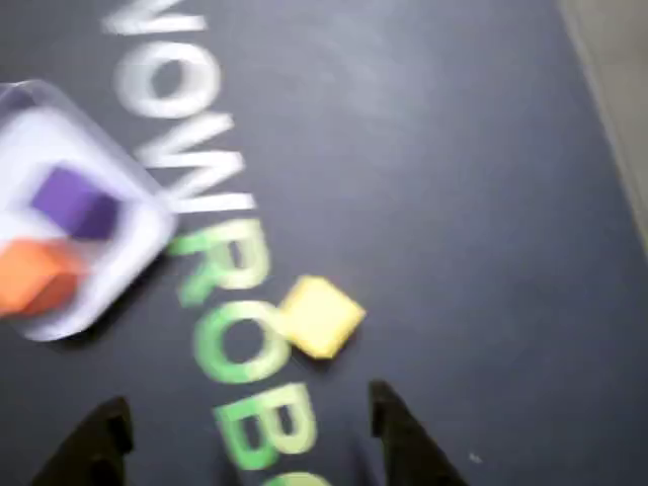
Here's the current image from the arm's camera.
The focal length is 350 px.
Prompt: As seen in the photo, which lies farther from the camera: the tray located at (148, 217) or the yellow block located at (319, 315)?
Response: the tray

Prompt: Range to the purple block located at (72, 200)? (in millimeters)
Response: approx. 161 mm

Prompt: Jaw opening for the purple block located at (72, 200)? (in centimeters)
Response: approx. 2.5 cm

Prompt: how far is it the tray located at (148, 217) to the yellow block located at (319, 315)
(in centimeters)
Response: approx. 10.2 cm

